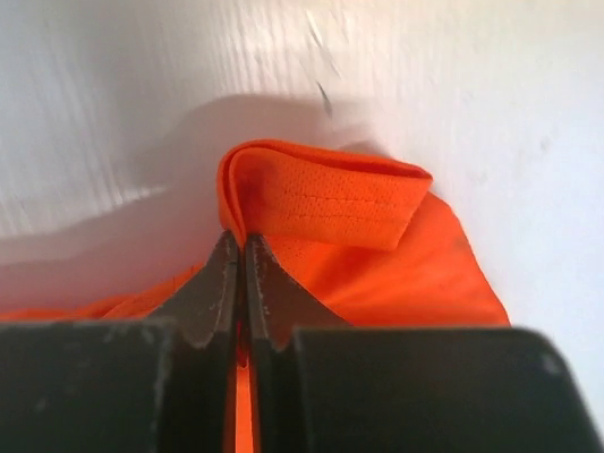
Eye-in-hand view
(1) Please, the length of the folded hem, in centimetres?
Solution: 8.0 centimetres.
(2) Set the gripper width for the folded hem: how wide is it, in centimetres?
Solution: 3.6 centimetres.
